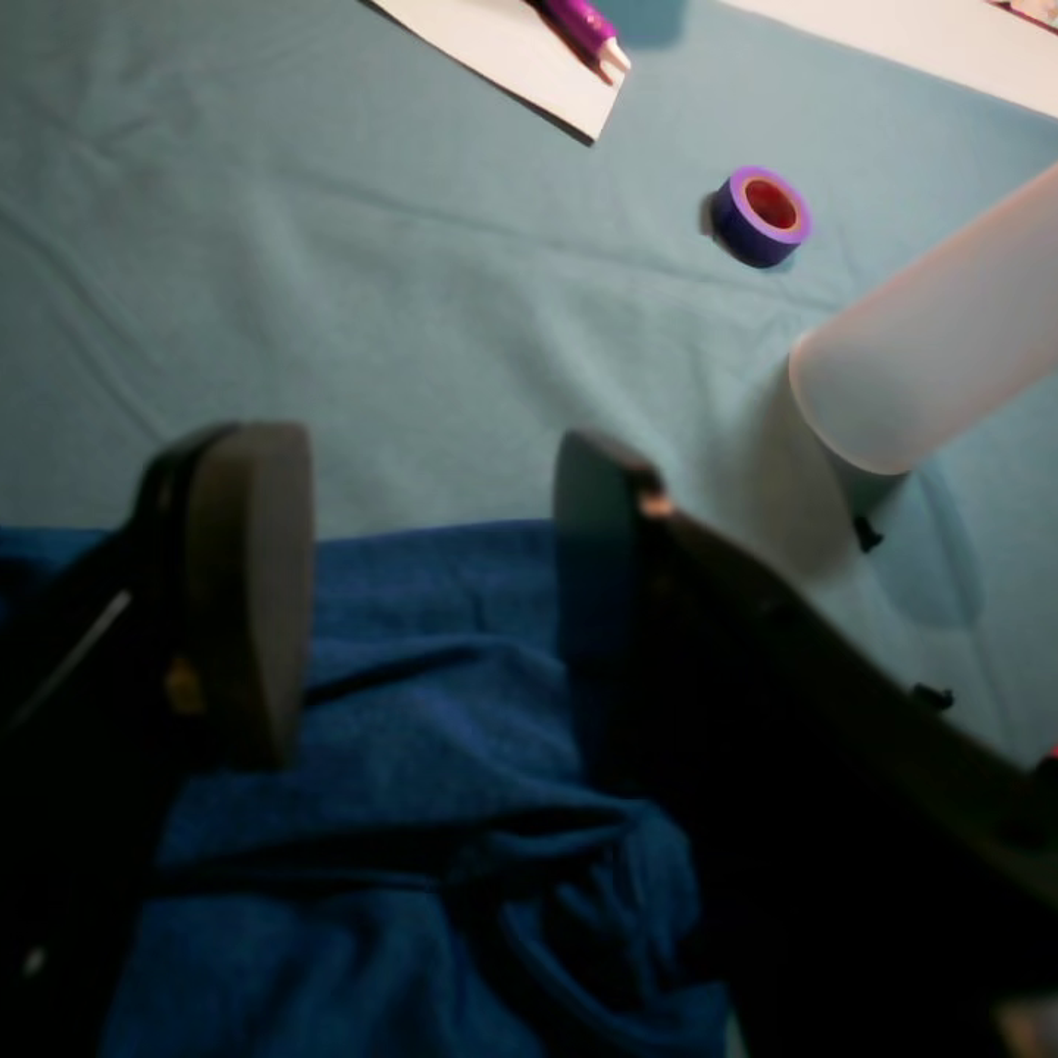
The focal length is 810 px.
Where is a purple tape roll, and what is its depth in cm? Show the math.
Pixel: (760, 210)
Edge pixels: (726, 183), (793, 250)
Span in pixels = √((793 − 726)² + (250 − 183)²) = 95 px
True span ≈ 4.7 cm
Distance = focal length × true span ÷ span in pixels = 810 × 4.7 ÷ 95 = 40.1 cm
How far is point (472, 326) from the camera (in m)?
0.328
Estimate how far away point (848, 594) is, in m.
0.340
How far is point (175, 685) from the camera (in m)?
0.088
